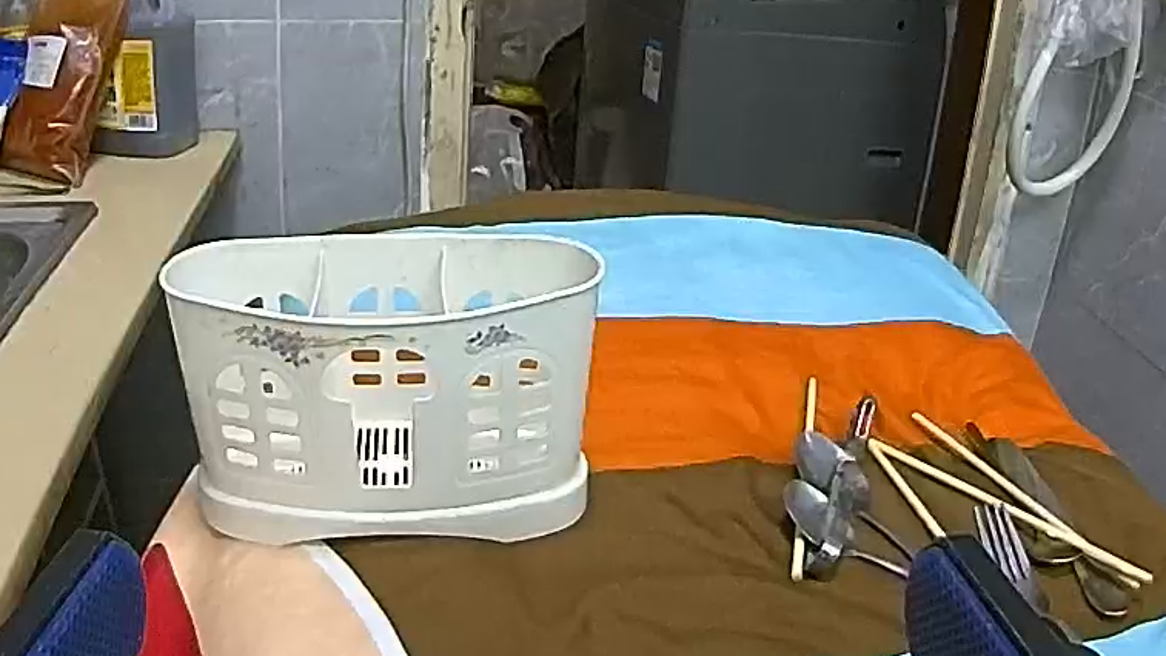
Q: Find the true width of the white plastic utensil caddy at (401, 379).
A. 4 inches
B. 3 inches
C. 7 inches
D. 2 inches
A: C
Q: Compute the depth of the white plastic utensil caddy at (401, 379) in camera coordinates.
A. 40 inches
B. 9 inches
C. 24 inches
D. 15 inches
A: D
